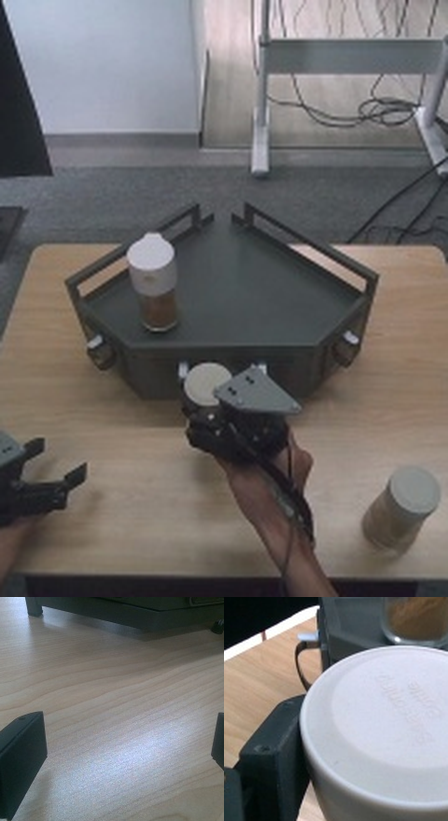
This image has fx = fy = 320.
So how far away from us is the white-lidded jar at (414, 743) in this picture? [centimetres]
around 7.0 cm
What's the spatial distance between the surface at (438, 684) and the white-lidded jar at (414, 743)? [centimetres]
around 2.2 cm
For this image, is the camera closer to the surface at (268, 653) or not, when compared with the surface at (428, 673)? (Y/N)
N
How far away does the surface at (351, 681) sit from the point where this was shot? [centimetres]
around 8.7 cm
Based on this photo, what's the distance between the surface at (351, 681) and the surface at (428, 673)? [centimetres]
around 2.2 cm
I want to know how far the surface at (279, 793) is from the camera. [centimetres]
around 7.1 cm
